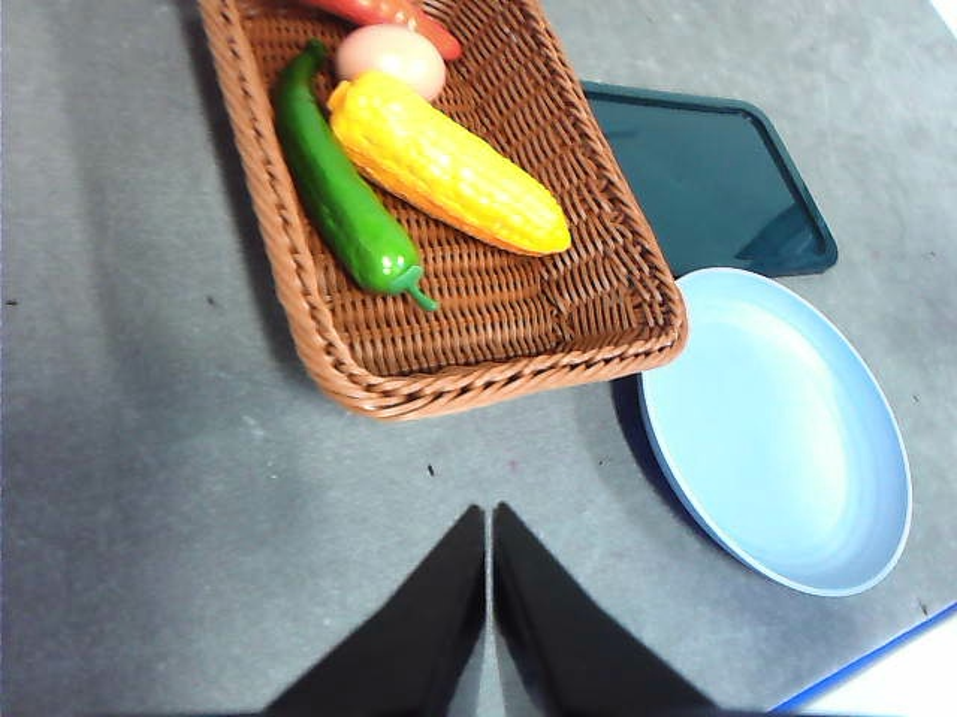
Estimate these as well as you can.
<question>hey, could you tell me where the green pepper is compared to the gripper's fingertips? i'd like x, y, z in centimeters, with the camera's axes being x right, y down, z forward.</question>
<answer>(-6.5, -10.4, 18.5)</answer>
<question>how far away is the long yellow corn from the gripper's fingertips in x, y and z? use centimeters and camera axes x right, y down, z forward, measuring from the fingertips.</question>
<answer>(-2.1, -12.4, 20.5)</answer>
